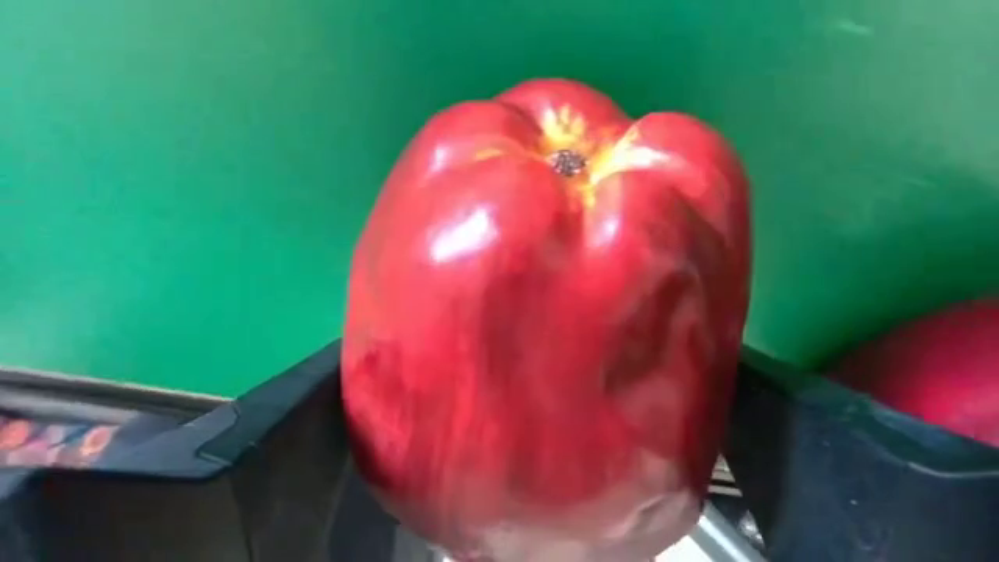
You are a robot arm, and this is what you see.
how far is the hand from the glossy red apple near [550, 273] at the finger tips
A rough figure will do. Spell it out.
forty-nine millimetres

